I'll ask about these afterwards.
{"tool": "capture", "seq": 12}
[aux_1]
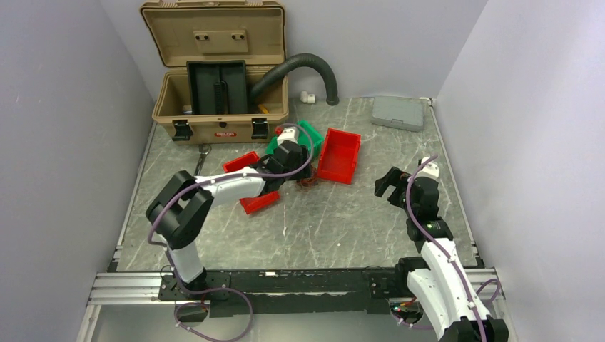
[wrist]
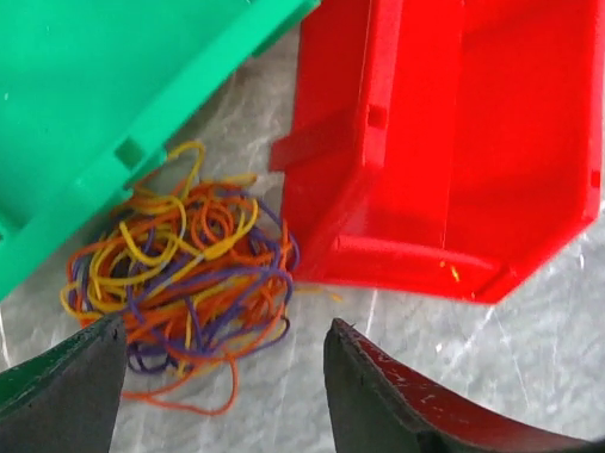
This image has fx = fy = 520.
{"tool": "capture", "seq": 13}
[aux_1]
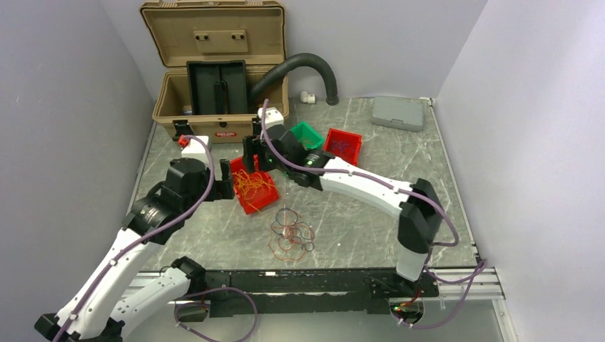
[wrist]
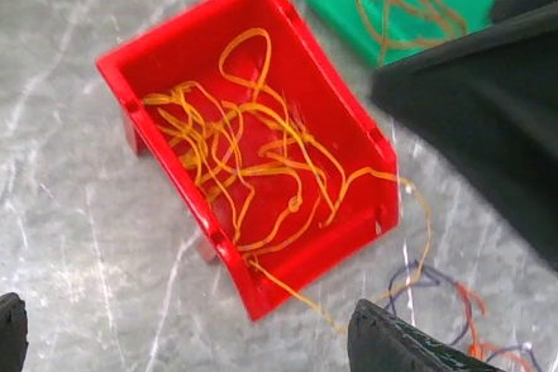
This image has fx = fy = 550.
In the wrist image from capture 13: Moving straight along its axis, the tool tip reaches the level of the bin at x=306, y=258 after 129mm.
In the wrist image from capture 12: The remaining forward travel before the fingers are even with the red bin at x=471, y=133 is 146mm.
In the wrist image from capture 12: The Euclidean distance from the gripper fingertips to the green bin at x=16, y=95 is 125mm.
